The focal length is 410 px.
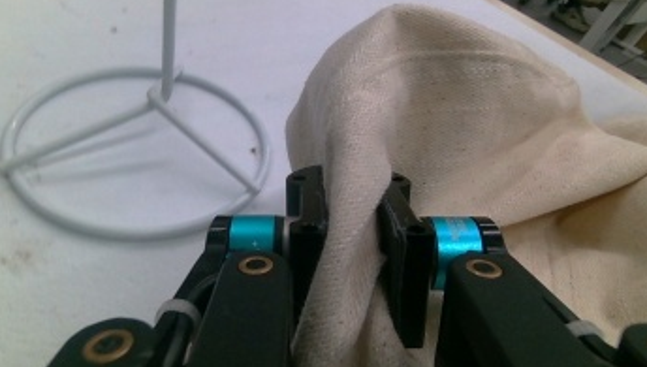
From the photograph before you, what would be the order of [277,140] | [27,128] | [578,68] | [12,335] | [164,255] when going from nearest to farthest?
[12,335], [164,255], [27,128], [277,140], [578,68]

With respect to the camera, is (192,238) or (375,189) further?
(192,238)

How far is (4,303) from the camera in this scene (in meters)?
0.15

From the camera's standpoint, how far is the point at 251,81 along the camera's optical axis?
0.30 metres

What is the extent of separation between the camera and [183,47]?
0.30m

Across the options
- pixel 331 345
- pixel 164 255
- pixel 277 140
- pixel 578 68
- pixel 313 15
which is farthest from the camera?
pixel 578 68

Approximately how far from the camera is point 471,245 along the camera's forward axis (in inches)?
3.24

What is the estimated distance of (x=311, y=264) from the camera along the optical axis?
0.08 meters

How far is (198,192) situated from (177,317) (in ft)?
0.50

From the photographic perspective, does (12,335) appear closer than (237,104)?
Yes

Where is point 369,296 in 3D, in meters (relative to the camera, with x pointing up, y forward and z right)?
(-0.023, 0.085, 0.009)

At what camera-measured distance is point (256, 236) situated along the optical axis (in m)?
0.09

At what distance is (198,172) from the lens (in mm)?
221

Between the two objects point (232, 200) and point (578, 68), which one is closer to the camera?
point (232, 200)

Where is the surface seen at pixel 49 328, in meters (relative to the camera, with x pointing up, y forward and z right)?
(-0.054, 0.147, -0.103)

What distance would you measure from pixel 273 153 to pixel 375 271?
0.17 m

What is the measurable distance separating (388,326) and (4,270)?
0.518 ft

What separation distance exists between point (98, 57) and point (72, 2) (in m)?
0.08

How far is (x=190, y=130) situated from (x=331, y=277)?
155mm

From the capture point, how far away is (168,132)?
23.5 cm

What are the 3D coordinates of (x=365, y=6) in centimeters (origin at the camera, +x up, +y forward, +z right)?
(19.8, 45.7, 4.7)

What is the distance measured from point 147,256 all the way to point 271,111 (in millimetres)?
136

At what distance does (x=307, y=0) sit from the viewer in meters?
0.42
